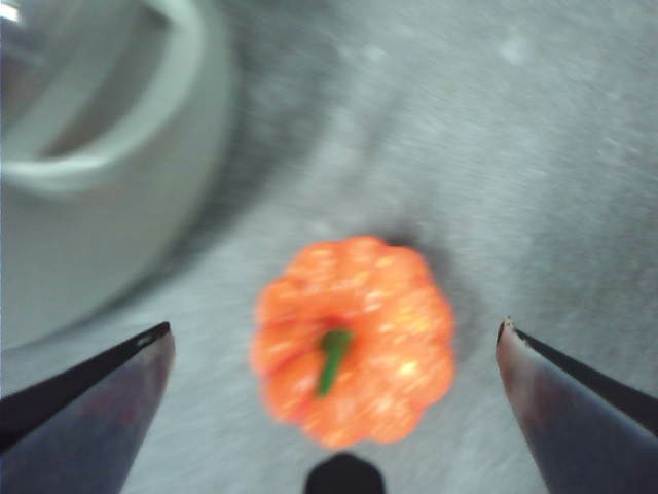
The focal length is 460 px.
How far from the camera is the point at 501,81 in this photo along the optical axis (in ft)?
0.816

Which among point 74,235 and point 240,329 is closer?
point 74,235

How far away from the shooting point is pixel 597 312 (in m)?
0.211

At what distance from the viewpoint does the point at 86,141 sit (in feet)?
0.457

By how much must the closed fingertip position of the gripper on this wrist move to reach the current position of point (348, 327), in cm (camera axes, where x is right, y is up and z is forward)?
(0.4, -0.4, 3.7)

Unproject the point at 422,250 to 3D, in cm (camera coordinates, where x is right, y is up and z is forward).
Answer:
(4.2, -0.2, 22.8)

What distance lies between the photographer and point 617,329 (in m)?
0.208

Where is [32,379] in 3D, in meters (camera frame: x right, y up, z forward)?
(-0.152, -0.067, 0.232)

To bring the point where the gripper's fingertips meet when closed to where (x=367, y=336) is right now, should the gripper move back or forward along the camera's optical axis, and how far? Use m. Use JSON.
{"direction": "forward", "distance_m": 0.035}

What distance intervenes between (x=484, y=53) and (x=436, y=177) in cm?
7.8

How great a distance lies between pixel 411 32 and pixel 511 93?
0.219 feet

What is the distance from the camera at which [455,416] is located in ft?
0.677

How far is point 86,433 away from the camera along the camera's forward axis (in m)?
0.091

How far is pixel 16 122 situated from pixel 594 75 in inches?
10.10

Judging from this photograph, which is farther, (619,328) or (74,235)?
(619,328)

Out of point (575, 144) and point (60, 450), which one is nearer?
point (60, 450)

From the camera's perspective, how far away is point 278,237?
0.239 meters

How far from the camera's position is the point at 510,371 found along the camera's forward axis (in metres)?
0.124

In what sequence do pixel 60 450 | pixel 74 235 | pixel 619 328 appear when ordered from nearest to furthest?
pixel 60 450
pixel 74 235
pixel 619 328

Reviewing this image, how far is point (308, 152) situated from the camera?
9.86 inches

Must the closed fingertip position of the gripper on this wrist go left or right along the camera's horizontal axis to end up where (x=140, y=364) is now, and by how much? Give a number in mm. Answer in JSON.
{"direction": "left", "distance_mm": 46}

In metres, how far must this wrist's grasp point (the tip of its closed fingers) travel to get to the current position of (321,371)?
0.037

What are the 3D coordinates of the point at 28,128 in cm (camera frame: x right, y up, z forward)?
(-8.5, 3.2, 12.7)

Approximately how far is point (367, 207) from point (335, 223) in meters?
0.018

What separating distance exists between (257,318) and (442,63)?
0.558 feet

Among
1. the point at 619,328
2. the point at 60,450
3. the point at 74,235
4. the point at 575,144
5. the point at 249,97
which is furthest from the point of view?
the point at 249,97

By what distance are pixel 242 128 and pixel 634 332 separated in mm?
219
